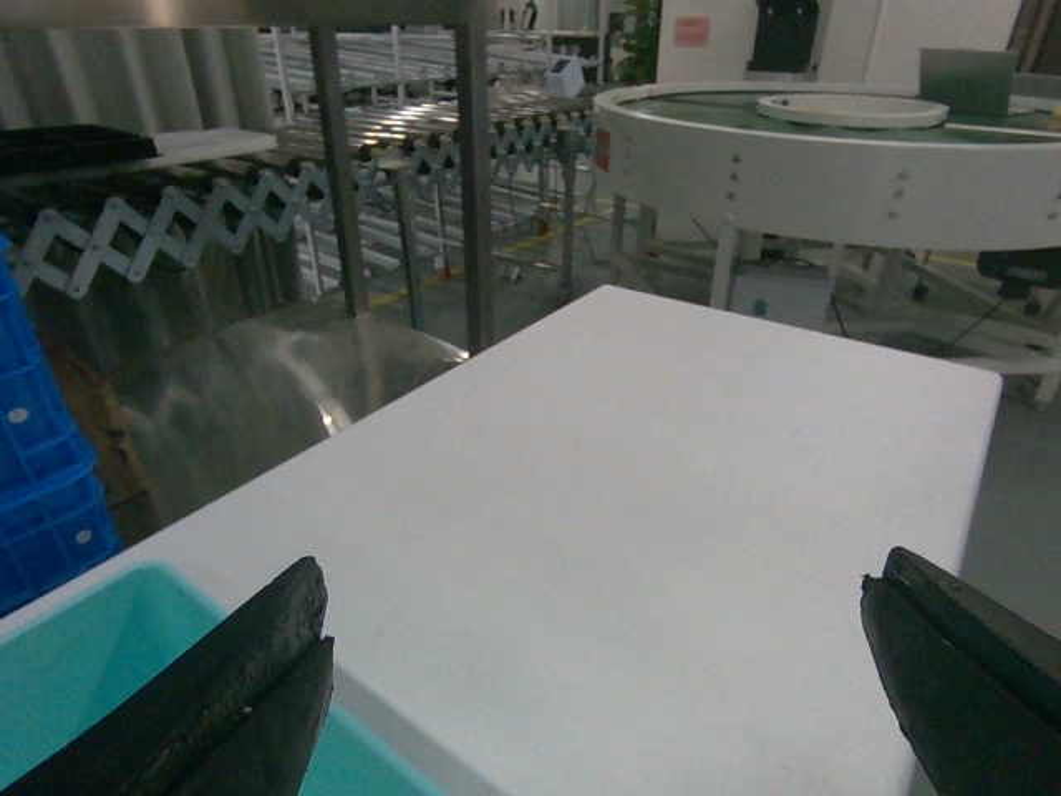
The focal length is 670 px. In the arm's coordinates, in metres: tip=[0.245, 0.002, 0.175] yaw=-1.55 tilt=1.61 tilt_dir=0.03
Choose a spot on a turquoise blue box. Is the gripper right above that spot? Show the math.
Turquoise blue box: at (92, 664)
Going straight down, the gripper lands: below the picture
Offset right in the picture ≈ -0.223 m
Offset up in the picture ≈ 0.144 m
Picture right, in the arm's axes = (cos(yaw), sin(yaw)) = (cos(-1.55), sin(-1.55)) = (0.021, -1.000)
Picture up, in the arm's axes = (-sin(yaw), cos(yaw)) = (1.000, 0.021)
Move = offset right * picture right + offset up * picture up = -0.223 * (0.021, -1.000) + 0.144 * (1.000, 0.021) = (0.139, 0.226) m
Goal = tip + move = (0.245, 0.002) + (0.139, 0.226) = (0.384, 0.228) m
Length of the move = sqrt(0.139^2 + 0.226^2) = 0.265 m
Lined up (within 0.02 m)? 0.265 >= 0.02, so no
